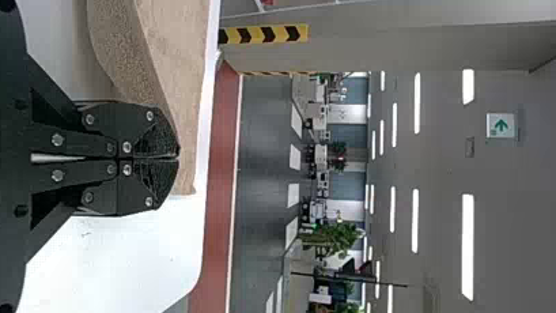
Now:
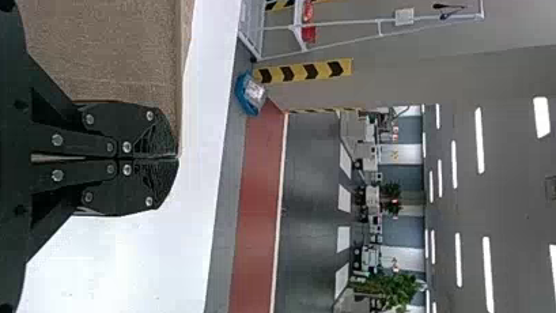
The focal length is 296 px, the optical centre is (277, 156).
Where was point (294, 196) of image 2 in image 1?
[249, 155]
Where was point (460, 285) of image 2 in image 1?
[392, 230]
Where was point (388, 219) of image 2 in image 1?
[334, 175]
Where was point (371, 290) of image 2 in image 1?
[318, 239]
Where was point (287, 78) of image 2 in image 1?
[244, 40]
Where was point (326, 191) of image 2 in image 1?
[279, 150]
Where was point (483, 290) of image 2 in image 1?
[410, 234]
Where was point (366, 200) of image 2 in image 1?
[315, 158]
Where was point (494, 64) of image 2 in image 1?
[434, 38]
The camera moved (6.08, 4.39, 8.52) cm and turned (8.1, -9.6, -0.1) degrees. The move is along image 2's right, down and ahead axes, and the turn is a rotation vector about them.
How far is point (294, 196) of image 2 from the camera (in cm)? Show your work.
Match in image 1: (249, 155)
Lens distortion: small
With the camera's turn undone = (249, 155) rotated by (-8.1, 9.6, 0.1) degrees = (299, 197)
Disparity in x = 299 - 294 = 5 px, too small to triangulate
Depth by eye ~ 361.6 cm
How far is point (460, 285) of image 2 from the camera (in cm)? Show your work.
Match in image 1: (392, 230)
Lens distortion: small
With the camera's turn undone = (392, 230) rotated by (-8.1, 9.6, 0.1) degrees = (461, 286)
Disparity in x = 461 - 460 = 1 px, too small to triangulate
Depth by eye ~ 706.8 cm
